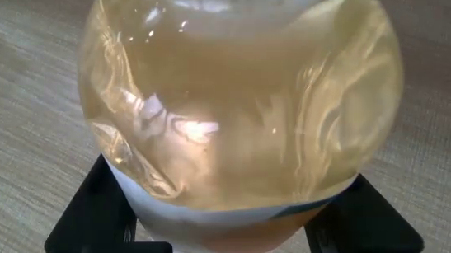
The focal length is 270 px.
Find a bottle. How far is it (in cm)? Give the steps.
Pixel: (241, 71)
Opposite edges: (87, 121), (392, 121)
Apparent span = 392 - 87 = 305 px
Actual span ≈ 22.4 cm
Depth = focal length · actual span / apparent span = 270 · 22.4 / 305 = 19.8 cm
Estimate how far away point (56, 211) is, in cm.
18.8
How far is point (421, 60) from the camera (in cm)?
20.7
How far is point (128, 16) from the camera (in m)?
0.227
